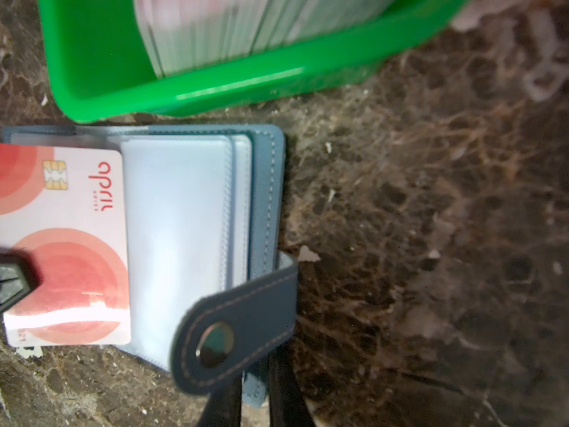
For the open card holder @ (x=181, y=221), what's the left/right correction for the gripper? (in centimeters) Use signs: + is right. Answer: -2.9
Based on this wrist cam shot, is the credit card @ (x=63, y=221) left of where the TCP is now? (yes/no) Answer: yes
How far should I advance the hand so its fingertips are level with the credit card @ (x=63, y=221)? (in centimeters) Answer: 2.7
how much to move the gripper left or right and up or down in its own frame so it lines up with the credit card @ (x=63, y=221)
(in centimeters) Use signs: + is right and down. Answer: -8.1, -4.2
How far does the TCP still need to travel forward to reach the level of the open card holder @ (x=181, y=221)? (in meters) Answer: 0.022
